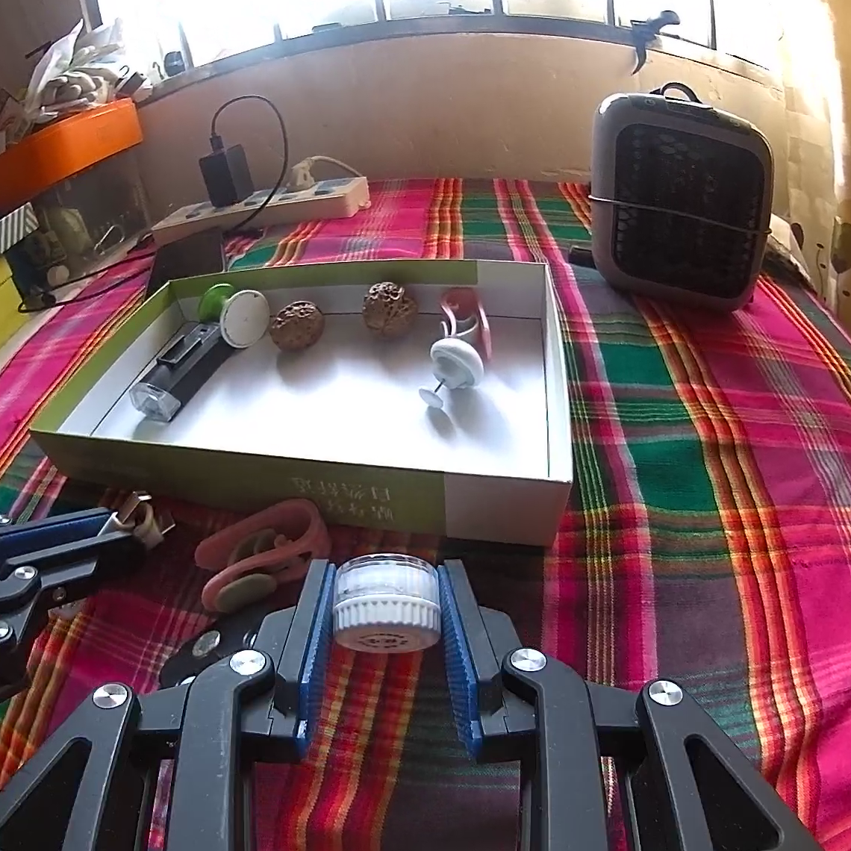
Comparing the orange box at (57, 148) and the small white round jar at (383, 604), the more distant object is the orange box.
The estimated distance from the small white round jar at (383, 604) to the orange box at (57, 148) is 61cm.
